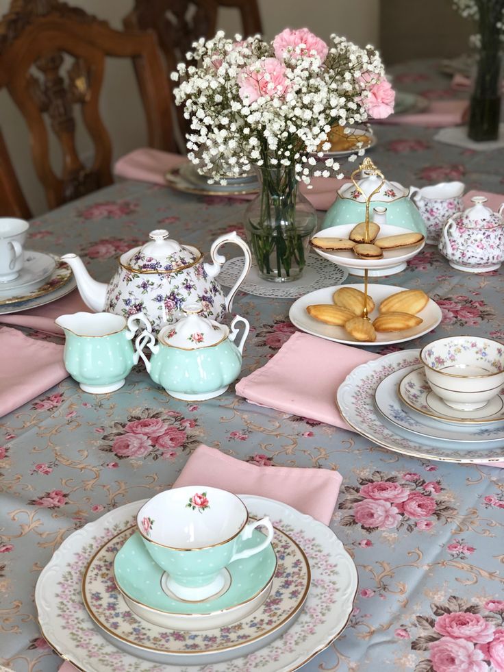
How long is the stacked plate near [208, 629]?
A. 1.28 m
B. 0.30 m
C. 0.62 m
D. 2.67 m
B. 0.30 m

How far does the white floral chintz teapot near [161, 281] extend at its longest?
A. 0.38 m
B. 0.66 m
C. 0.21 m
C. 0.21 m

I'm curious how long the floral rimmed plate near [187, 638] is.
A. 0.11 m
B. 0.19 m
B. 0.19 m

